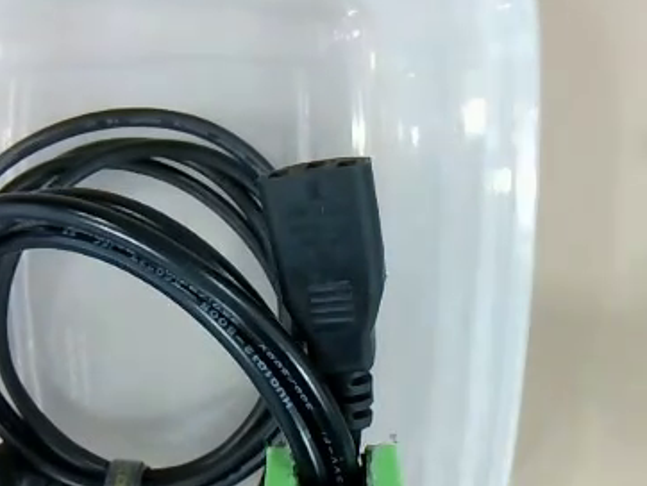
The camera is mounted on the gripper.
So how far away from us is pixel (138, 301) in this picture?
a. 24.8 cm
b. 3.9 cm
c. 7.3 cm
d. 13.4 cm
a. 24.8 cm
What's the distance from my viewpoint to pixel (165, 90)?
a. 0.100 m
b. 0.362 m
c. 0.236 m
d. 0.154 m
c. 0.236 m
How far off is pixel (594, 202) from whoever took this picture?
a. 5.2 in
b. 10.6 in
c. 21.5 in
b. 10.6 in
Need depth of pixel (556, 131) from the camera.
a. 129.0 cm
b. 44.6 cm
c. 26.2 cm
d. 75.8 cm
c. 26.2 cm
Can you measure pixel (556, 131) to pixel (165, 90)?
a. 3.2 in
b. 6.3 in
b. 6.3 in
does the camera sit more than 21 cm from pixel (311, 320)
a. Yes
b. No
b. No
